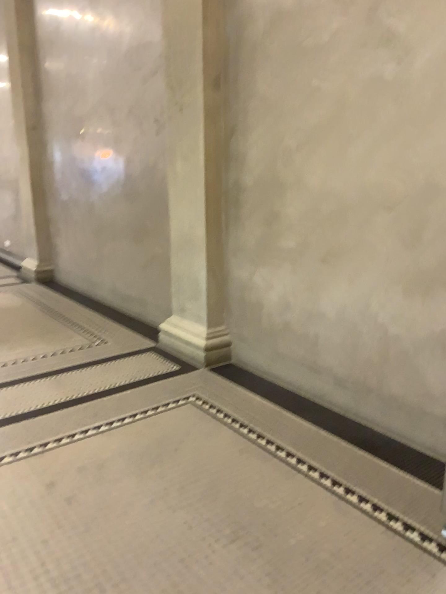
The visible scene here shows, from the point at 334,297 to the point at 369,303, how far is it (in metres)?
0.26

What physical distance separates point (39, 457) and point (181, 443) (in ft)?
2.54

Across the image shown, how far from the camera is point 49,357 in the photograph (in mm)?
4176

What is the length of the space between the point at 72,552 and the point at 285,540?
88cm

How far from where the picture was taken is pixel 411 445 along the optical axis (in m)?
2.78

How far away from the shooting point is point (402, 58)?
8.17ft

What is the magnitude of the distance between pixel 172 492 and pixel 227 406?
38.8 inches

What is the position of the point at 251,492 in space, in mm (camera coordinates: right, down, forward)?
(130, 952, 2395)

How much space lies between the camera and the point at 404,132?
2.54 m

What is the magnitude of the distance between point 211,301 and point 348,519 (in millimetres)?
2160

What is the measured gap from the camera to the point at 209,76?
144 inches

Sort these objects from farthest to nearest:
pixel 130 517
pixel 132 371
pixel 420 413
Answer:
1. pixel 132 371
2. pixel 420 413
3. pixel 130 517

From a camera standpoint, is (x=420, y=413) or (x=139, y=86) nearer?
(x=420, y=413)

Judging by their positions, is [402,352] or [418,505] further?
[402,352]

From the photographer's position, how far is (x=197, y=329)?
13.3ft

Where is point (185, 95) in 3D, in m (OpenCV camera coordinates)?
(-0.29, -1.50, 3.72)

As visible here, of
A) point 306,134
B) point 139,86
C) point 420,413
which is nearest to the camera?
point 420,413

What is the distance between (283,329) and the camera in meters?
3.50

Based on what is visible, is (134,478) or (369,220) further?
(369,220)

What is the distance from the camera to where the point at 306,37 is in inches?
116

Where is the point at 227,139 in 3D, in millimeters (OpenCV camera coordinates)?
(28, -1162, 3686)

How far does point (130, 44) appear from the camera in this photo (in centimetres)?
464

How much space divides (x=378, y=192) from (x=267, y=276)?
1.09 metres
